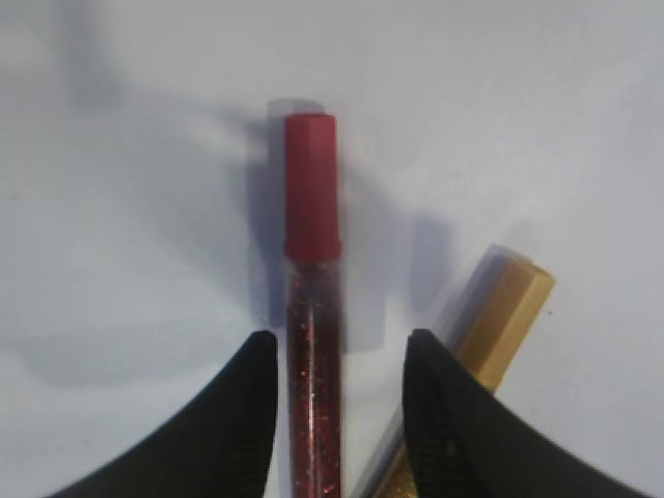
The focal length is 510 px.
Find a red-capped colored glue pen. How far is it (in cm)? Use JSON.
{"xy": [312, 223], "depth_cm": 11.5}
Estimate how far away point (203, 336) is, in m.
0.133
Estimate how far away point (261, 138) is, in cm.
11.8
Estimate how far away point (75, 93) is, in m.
0.112
